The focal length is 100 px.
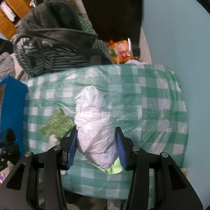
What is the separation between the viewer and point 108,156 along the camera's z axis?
0.103m

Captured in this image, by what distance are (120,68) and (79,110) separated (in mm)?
212

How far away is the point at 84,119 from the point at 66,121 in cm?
16.6

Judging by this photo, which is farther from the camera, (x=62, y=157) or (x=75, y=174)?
(x=75, y=174)

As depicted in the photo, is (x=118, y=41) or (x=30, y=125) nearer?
(x=30, y=125)

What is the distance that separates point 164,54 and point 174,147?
1.316 feet

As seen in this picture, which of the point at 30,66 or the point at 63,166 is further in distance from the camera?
the point at 30,66

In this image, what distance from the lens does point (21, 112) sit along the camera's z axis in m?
0.286

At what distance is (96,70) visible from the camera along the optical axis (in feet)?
0.948

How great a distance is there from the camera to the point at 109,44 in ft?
2.789

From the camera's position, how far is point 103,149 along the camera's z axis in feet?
0.332

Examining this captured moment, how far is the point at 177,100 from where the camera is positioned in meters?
0.225

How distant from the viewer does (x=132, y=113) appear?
24.2 cm

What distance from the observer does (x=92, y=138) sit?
0.098 metres

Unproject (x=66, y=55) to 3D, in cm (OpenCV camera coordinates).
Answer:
(-19.4, -26.0, 44.3)

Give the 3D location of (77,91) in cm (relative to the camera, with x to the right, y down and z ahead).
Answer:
(-7.8, -3.8, 28.0)

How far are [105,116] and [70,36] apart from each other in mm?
389
